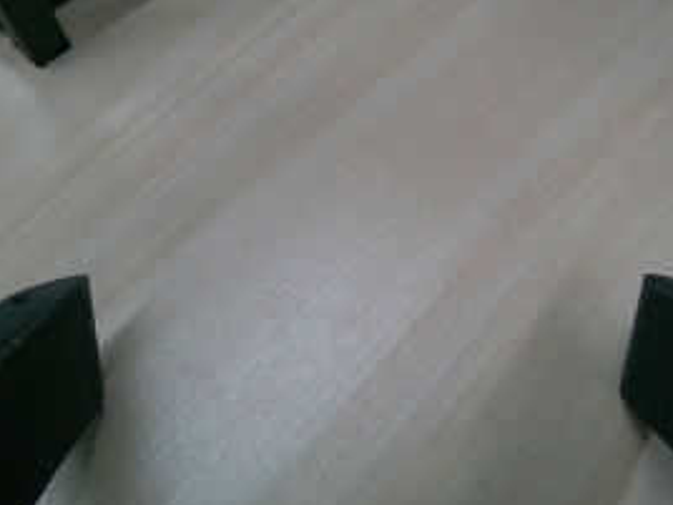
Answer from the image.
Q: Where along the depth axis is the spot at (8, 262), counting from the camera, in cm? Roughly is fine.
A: Maybe 13 centimetres.
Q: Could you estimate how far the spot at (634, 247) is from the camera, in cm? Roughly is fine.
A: Estimated at 14 centimetres.
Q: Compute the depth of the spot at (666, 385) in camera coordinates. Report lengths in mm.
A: Close to 88 millimetres.
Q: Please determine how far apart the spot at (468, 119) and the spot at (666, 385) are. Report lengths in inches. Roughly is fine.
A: 4 inches
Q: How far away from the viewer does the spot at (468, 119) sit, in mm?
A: I'd estimate 159 millimetres.
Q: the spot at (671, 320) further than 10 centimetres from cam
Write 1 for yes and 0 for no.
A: 0
